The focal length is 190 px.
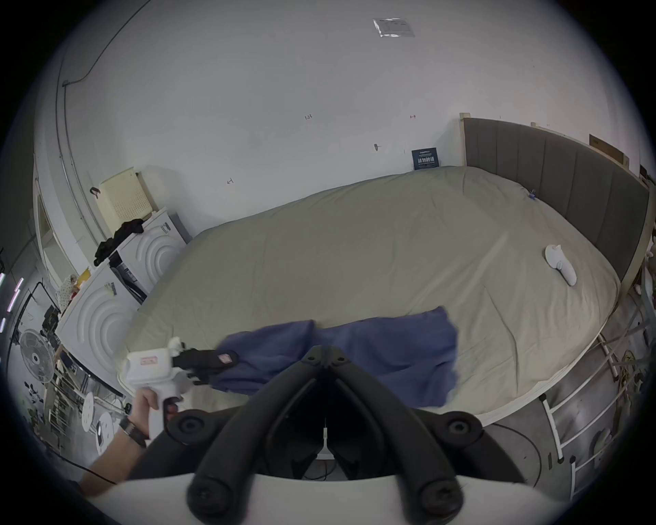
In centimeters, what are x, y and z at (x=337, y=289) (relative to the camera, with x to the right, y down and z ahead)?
(2.1, 6.4, 46.8)

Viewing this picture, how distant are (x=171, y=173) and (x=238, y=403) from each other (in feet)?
5.381

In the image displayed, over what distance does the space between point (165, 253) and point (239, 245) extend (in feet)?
2.686

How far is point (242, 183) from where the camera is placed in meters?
1.178

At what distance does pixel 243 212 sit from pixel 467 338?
57.03 inches

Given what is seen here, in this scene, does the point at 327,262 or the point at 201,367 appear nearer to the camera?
the point at 201,367

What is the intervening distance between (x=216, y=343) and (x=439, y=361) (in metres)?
0.507

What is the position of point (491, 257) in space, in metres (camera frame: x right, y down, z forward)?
(0.414, -0.014, 0.381)

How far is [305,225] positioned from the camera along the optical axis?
31.25 inches

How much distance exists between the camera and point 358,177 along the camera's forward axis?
1146mm

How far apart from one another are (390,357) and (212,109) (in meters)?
1.526

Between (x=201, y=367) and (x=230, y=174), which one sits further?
(x=230, y=174)

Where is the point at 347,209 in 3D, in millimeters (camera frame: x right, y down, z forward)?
(82, -228, 807)

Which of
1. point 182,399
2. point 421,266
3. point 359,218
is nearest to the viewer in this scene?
point 182,399

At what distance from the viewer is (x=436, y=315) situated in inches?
12.50

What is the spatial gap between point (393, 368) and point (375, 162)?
45.37 inches

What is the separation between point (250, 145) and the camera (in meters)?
1.019

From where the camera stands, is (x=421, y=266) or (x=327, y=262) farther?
(x=327, y=262)

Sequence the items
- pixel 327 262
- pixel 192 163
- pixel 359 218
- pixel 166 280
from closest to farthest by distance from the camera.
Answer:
pixel 327 262 → pixel 359 218 → pixel 166 280 → pixel 192 163

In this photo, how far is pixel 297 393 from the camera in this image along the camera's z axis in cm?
6.5

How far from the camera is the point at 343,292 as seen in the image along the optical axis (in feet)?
1.489

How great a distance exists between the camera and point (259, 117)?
91.1 cm

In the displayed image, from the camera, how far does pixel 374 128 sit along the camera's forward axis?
0.953 meters
